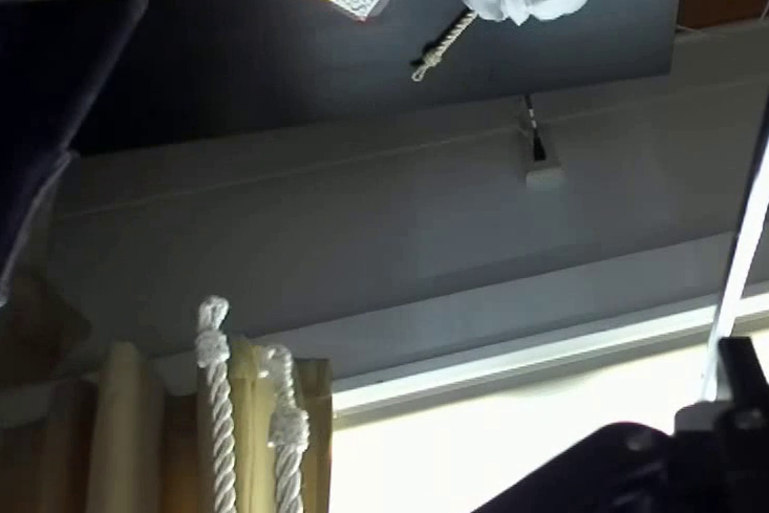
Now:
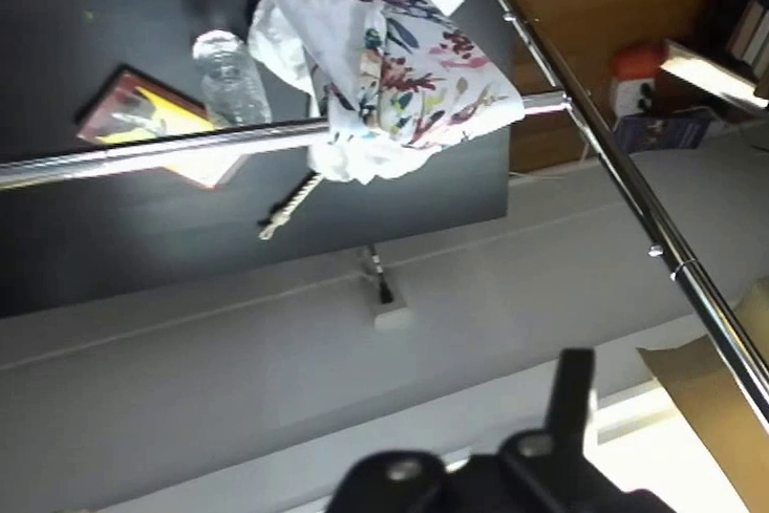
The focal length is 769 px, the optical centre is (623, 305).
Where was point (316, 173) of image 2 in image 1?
[469, 10]
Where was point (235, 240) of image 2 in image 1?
[388, 80]
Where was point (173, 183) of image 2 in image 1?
[326, 12]
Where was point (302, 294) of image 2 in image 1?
[458, 144]
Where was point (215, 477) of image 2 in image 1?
[365, 318]
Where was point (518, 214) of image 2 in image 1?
[683, 73]
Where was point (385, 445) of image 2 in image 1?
[525, 306]
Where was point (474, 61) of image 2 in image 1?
out of view
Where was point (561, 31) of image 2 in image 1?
out of view
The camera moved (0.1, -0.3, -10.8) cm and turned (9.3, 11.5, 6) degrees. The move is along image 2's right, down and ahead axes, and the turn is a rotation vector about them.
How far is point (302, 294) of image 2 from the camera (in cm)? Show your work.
In image 1: (458, 144)
Lens distortion: small
With the camera's turn undone = (458, 144) rotated by (-9.3, -11.5, -6) degrees = (281, 292)
Disparity in x = 281 - 302 = -21 px
Pixels from centre = 281 - 623 = -342 px
Depth = (focal length × move right - pixels from centre × move ahead) / disparity = (769 × 0.1 - (-342) × (-10.8)) / (-21) = (76.9 - 3693.6) / (-21) = -3616.7 / (-21) = 172.2 cm
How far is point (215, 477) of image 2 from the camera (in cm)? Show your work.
In image 1: (365, 318)
Lens distortion: small
With the camera's turn undone = (365, 318) rotated by (-9.3, -11.5, -6) degrees = (181, 491)
Disparity in x = 181 - 215 = -34 px
Pixels from centre = 181 - 623 = -442 px
Depth = (focal length × move right - pixels from centre × move ahead) / disparity = (769 × 0.1 - (-442) × (-10.8)) / (-34) = (76.9 - 4773.6) / (-34) = -4696.7 / (-34) = 138.1 cm
